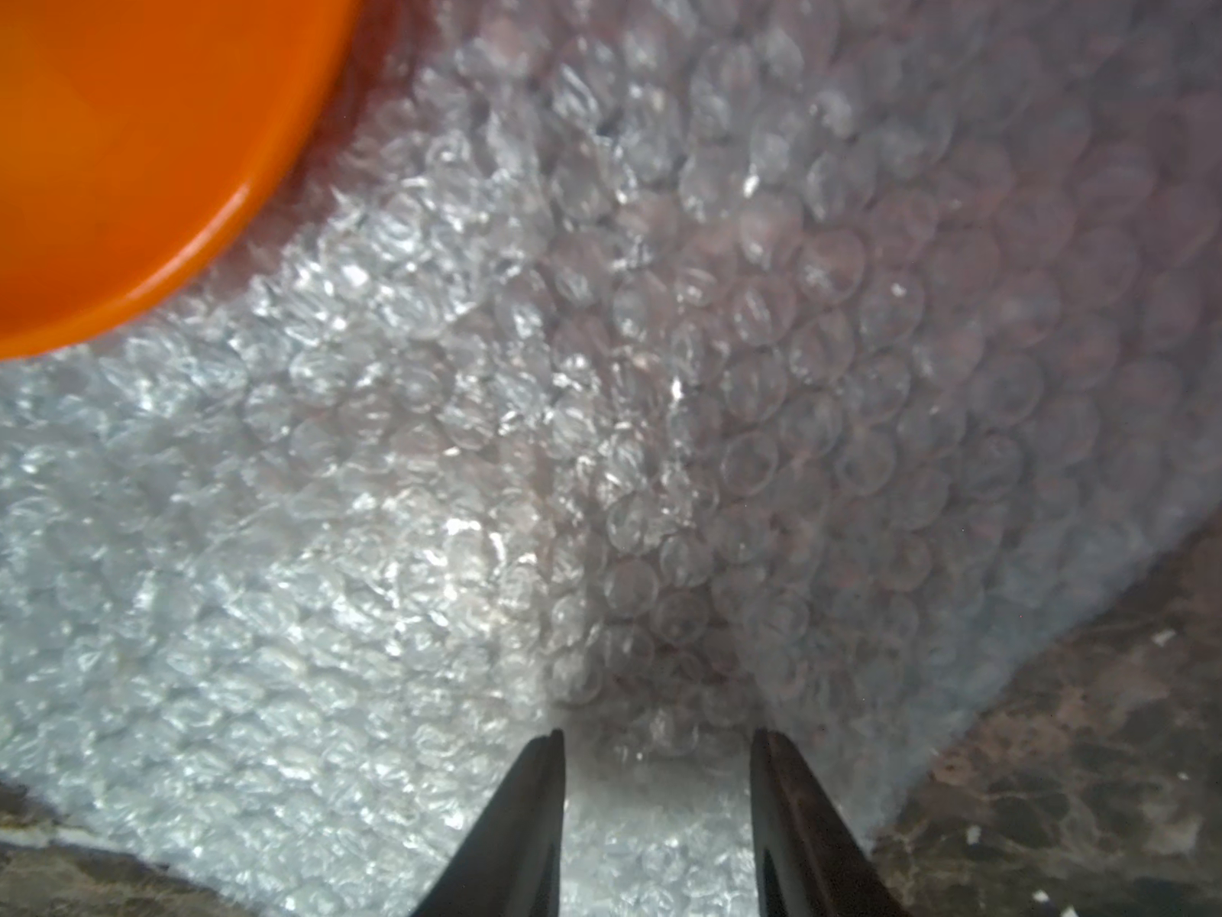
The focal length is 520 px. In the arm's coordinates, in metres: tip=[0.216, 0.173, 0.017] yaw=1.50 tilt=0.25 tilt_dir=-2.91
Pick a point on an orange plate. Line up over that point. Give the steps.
Orange plate: pixel (120, 119)
Where the gripper would land: (655, 736)
Gap right in the picture ≈ -0.081 m
Gap up in the picture ≈ 0.100 m
Picture right, in the arm's axes = (cos(yaw), sin(yaw)) = (cos(1.50), sin(1.50)) = (0.071, 0.997)
Picture up, in the arm's axes = (-sin(yaw), cos(yaw)) = (-0.997, 0.071)
Move = gap right * picture right + gap up * picture up = -0.081 * (0.071, 0.997) + 0.100 * (-0.997, 0.071) = (-0.105, -0.074) m
New position = tip + move = (0.216, 0.173) + (-0.105, -0.074) = (0.111, 0.099) m
Length of the move = sqrt((-0.105)^2 + (-0.074)^2) = 0.128 m
Lined up before moving (within 0.02 m)? 0.128 >= 0.02, so no
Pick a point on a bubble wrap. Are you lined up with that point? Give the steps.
Bubble wrap: pixel (711, 377)
Where the gripper would land: (655, 736)
Gap right in the picture ≈ 0.008 m
Gap up in the picture ≈ 0.066 m
Picture right, in the arm's axes = (cos(yaw), sin(yaw)) = (cos(1.50), sin(1.50)) = (0.071, 0.997)
Picture up, in the arm's axes = (-sin(yaw), cos(yaw)) = (-0.997, 0.071)
Move = gap right * picture right + gap up * picture up = 0.008 * (0.071, 0.997) + 0.066 * (-0.997, 0.071) = (-0.065, 0.013) m
New position = tip + move = (0.216, 0.173) + (-0.065, 0.013) = (0.151, 0.186) m
Length of the move = sqrt((-0.065)^2 + 0.013^2) = 0.066 m
Lined up (within 0.02 m)? 0.066 >= 0.02, so no
